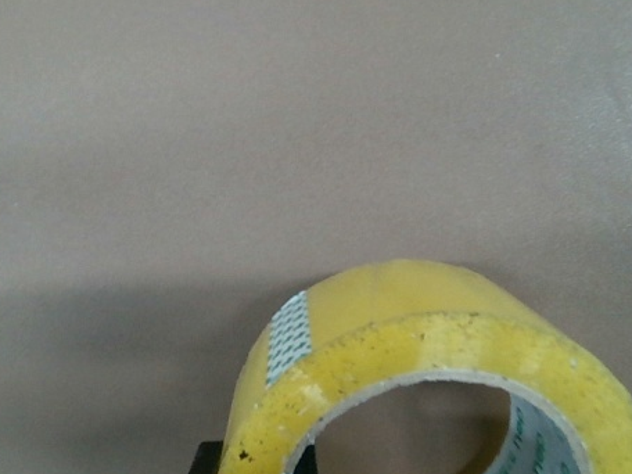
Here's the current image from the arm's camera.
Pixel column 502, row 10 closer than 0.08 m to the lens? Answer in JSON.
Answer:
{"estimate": false}
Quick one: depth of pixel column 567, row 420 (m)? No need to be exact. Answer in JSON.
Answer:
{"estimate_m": 0.13}
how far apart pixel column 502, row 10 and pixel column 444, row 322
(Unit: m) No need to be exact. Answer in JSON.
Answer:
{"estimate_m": 0.11}
